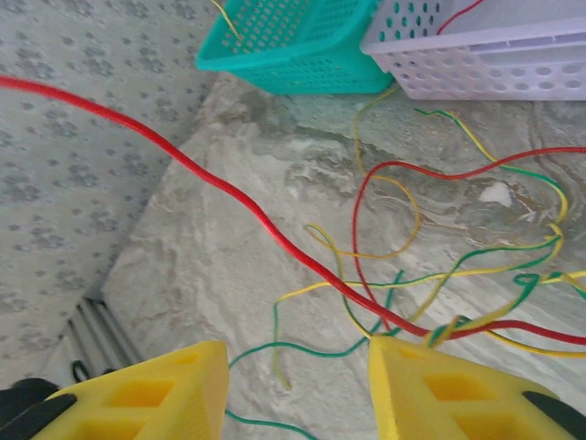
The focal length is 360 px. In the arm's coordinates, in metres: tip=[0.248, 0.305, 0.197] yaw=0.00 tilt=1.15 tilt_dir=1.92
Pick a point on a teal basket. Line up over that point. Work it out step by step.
Teal basket: at (298, 46)
Where the gripper would land: (484, 408)
Gap right in the image ≈ -0.040 m
Gap up in the image ≈ 0.268 m
Image right, in the arm's axes = (cos(yaw), sin(yaw)) = (cos(0.00), sin(0.00)) = (1.000, 0.000)
Image up, in the arm's axes = (-sin(yaw), cos(yaw)) = (0.000, 1.000)
Move = gap right * image right + gap up * image up = -0.040 * (1.000, 0.000) + 0.268 * (0.000, 1.000) = (-0.040, 0.268) m
Goal = tip + move = (0.248, 0.305) + (-0.040, 0.268) = (0.208, 0.573) m
Length of the move = sqrt((-0.040)^2 + 0.268^2) = 0.271 m
Lined up before moving (within 0.02 m)? 0.271 >= 0.02, so no
